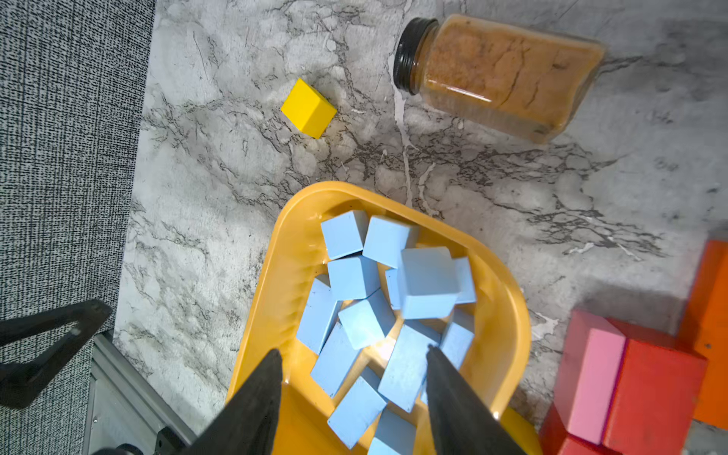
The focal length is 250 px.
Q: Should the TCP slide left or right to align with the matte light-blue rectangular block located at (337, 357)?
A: Left.
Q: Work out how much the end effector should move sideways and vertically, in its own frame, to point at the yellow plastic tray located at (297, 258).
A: Left: 4.9cm / down: 3.2cm.
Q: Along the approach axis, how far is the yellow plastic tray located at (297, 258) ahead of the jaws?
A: 11.2cm.
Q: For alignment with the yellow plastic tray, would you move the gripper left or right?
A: Left.
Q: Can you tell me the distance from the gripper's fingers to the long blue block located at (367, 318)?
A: 10.1cm.
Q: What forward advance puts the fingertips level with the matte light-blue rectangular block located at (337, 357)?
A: 8.5cm.
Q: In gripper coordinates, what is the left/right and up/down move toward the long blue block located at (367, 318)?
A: Right: 0.9cm / down: 6.1cm.
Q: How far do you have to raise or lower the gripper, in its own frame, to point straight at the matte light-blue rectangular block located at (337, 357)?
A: Down: 10.9cm.
